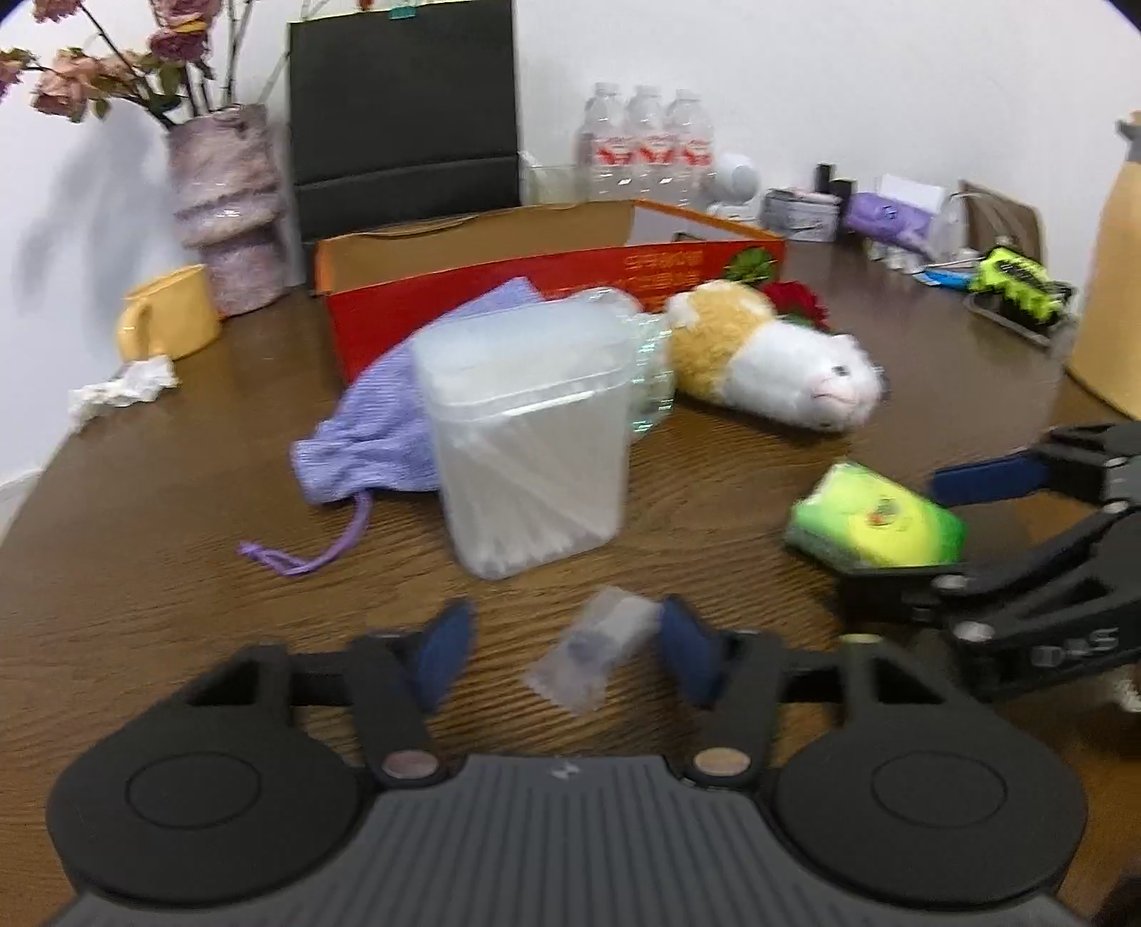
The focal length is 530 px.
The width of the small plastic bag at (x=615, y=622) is 2.0 cm.
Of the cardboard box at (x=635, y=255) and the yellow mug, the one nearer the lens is the cardboard box.
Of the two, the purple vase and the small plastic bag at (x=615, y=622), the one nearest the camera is the small plastic bag.
